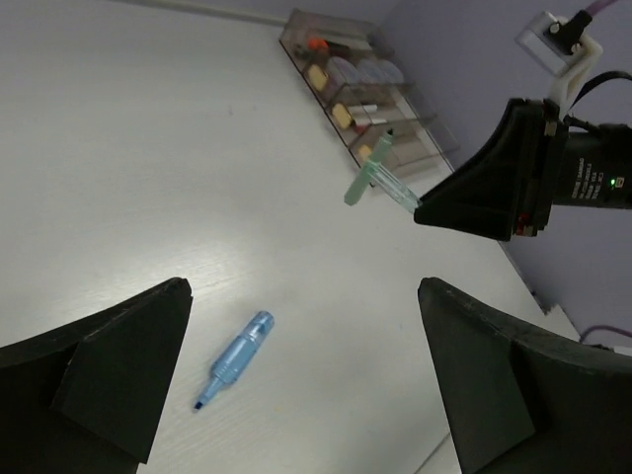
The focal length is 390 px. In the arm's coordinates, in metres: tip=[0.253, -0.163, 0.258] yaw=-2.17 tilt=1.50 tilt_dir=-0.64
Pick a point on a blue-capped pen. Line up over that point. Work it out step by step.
Blue-capped pen: at (227, 369)
Where the gripper would land: (163, 404)
Offset right in the image: about 0.048 m
Offset up in the image: about 0.034 m
Image right, in the arm's axes = (cos(yaw), sin(yaw)) = (cos(-2.17), sin(-2.17)) = (-0.564, -0.826)
Image up, in the arm's axes = (-sin(yaw), cos(yaw)) = (0.826, -0.564)
Move = offset right * image right + offset up * image up = 0.048 * (-0.564, -0.826) + 0.034 * (0.826, -0.564) = (0.001, -0.059) m
Goal = tip + move = (0.253, -0.163) + (0.001, -0.059) = (0.254, -0.222) m
Length of the move = sqrt(0.001^2 + (-0.059)^2) = 0.059 m
Lined up before the move (within 0.02 m)? 0.059 >= 0.02, so no
